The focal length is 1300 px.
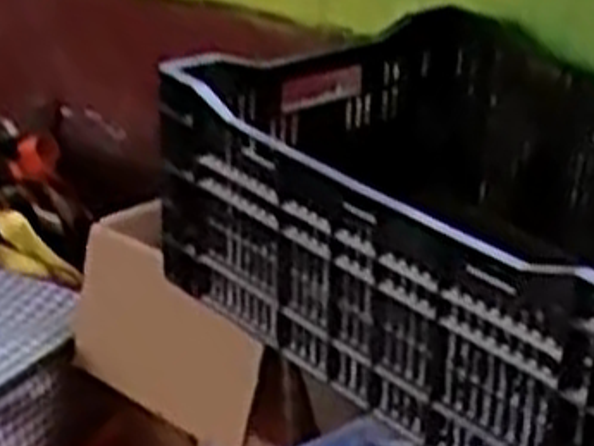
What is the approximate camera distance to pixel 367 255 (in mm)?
1084

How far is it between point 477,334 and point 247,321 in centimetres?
32.8

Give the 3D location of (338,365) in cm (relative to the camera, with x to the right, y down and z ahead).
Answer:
(3.7, 12.7, 115.3)

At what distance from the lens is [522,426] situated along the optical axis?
39.78 inches

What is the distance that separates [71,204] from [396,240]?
102.4 cm

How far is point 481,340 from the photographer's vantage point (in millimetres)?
1001

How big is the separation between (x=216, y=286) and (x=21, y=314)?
580mm

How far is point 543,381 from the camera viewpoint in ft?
3.167

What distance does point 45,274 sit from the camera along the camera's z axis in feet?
6.036

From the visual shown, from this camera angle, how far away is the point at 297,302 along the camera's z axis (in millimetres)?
1178

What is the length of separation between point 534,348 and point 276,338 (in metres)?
0.326

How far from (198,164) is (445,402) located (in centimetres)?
33.2

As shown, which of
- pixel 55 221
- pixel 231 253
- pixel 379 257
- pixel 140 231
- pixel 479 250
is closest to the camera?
pixel 479 250

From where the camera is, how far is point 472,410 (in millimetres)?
1043

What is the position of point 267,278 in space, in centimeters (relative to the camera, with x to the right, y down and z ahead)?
(-2.8, 5.4, 127.2)

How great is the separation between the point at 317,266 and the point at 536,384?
255mm

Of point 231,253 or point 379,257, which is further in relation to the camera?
point 231,253

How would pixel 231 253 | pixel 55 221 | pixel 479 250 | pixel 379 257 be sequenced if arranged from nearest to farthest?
pixel 479 250 < pixel 379 257 < pixel 231 253 < pixel 55 221

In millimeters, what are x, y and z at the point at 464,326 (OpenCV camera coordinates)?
(131, 81, 1013)

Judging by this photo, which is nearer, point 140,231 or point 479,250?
point 479,250

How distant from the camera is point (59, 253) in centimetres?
186.4

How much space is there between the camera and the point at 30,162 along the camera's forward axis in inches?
73.48
